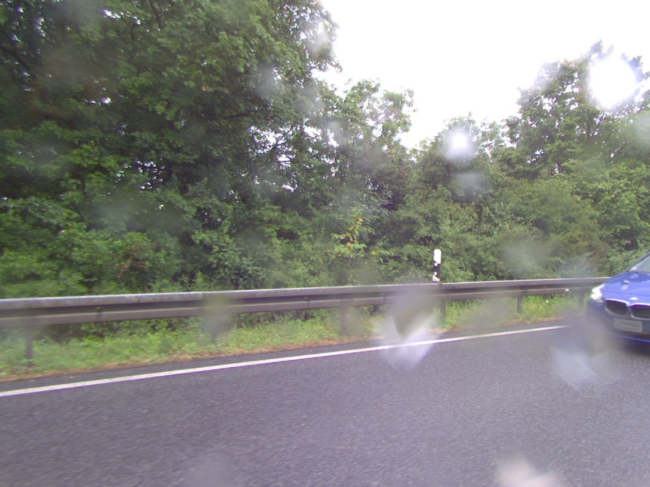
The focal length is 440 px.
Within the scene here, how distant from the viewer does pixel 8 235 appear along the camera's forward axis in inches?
322

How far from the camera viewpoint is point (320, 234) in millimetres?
10280

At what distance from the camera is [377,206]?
36.9 feet

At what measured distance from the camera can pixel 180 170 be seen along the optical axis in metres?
9.58

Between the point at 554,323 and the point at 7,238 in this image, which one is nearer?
the point at 554,323

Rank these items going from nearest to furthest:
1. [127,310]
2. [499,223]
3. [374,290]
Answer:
1. [127,310]
2. [374,290]
3. [499,223]

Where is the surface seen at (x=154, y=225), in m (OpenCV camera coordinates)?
(-3.14, -0.33, 8.58)

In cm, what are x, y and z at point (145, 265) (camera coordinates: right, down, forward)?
(-305, 36, 796)

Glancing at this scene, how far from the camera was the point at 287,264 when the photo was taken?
348 inches

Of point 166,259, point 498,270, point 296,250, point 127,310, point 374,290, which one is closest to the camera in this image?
point 127,310

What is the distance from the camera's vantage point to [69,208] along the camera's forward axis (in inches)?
319

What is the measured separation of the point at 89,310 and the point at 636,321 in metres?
7.54

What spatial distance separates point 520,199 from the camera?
506 inches

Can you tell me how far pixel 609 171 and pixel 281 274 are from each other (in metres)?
16.2

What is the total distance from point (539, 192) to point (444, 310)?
5439mm

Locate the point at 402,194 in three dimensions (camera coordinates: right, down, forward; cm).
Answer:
(205, -124, 1149)

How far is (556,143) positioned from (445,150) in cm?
810

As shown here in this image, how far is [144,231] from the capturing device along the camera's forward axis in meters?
8.59

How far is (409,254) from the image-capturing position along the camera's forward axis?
10542mm

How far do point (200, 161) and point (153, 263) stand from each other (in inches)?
97.5

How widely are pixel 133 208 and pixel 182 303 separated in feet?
10.3

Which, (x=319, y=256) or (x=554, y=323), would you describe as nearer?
(x=554, y=323)

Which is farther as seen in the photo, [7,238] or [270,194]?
[270,194]
